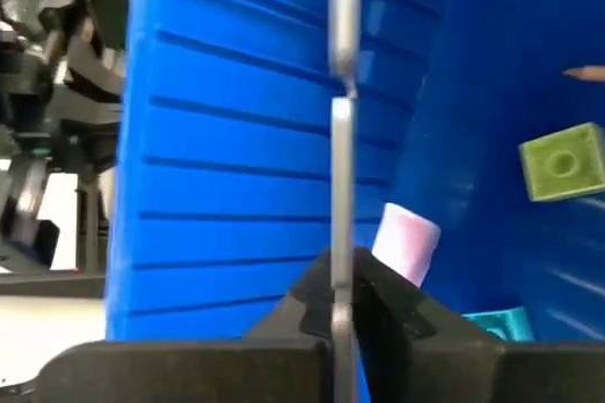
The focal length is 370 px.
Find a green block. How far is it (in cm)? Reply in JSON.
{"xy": [569, 170], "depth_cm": 17.9}
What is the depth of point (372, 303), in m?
0.077
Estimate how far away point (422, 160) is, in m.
0.259
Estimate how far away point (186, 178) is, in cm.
16.8
